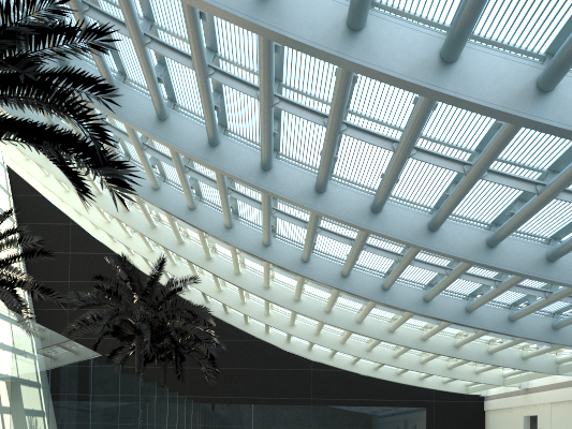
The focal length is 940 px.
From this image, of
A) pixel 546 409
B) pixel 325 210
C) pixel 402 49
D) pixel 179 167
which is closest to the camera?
pixel 402 49

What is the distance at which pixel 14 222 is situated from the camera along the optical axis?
40173 mm

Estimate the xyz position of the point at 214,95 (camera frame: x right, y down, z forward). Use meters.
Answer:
(-1.08, -1.73, 14.40)

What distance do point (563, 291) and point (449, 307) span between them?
413 cm

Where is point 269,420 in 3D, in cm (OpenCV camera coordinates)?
(-61, 838, 3770)

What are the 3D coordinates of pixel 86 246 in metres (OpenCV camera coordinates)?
(-8.67, 1.32, 40.59)

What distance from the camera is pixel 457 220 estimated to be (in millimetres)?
15643

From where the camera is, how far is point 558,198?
12.6m

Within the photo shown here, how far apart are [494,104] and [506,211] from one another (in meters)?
5.56

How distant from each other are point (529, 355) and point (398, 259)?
9567 mm

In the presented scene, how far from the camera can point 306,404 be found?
129 feet

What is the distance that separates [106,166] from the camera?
32.4 feet

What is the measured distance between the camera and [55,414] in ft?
39.0

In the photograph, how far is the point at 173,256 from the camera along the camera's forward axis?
3397 cm

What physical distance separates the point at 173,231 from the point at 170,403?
193 inches

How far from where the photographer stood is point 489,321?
69.8ft

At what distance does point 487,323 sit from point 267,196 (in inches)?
269

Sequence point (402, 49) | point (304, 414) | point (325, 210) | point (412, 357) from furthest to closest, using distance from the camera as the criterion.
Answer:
point (304, 414), point (412, 357), point (325, 210), point (402, 49)

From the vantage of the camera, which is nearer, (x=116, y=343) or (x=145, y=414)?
(x=145, y=414)

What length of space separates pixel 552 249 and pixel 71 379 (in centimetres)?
773

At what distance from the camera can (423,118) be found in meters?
11.2

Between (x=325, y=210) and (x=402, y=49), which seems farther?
(x=325, y=210)

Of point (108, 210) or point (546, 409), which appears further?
point (546, 409)
